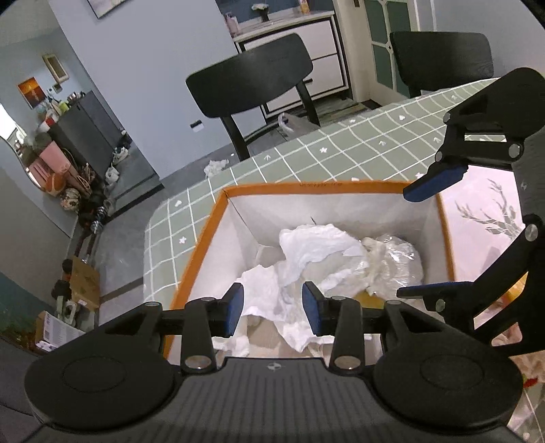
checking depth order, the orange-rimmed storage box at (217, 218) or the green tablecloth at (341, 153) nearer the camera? the orange-rimmed storage box
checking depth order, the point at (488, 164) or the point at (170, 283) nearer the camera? the point at (488, 164)
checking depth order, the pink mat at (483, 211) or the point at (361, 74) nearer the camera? the pink mat at (483, 211)
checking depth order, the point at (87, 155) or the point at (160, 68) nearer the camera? the point at (160, 68)
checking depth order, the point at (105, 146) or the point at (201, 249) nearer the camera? the point at (201, 249)
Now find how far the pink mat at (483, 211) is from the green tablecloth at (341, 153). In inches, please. 10.7 in
